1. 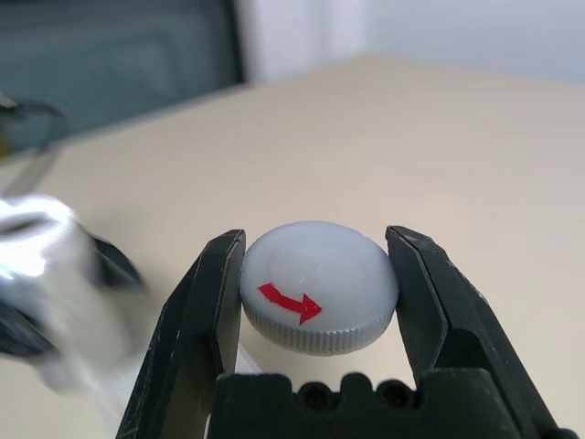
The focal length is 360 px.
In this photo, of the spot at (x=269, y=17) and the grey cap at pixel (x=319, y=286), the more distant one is the spot at (x=269, y=17).
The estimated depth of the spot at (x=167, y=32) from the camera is 120.0 cm.
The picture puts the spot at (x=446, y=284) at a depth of 9.3 cm.
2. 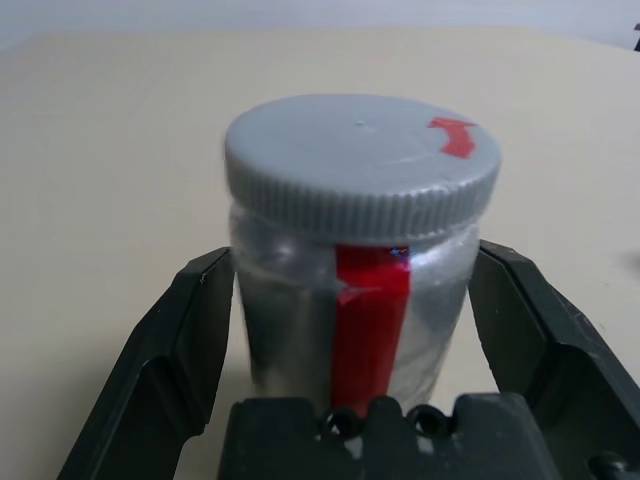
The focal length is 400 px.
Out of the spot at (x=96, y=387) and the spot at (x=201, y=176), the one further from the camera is the spot at (x=201, y=176).
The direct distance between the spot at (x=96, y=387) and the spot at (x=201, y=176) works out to 17.2 cm.
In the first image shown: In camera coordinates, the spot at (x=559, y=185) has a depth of 47.4 cm.
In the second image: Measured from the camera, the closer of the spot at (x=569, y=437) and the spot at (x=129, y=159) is the spot at (x=569, y=437).
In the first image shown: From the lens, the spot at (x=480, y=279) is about 35.3 cm away.
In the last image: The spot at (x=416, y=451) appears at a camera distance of 5.6 cm.
